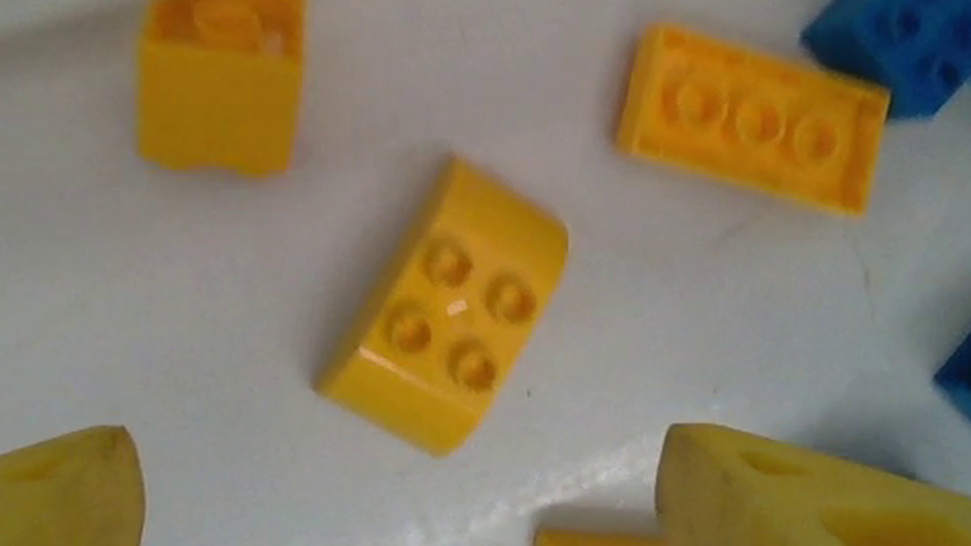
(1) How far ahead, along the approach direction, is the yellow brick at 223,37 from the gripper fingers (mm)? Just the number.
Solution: 85
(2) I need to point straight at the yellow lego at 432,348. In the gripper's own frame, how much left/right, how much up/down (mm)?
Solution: right by 8, then down by 36
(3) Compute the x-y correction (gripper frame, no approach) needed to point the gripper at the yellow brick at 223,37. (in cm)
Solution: left by 3.4, then up by 2.6
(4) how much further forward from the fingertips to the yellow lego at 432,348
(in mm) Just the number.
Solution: 67
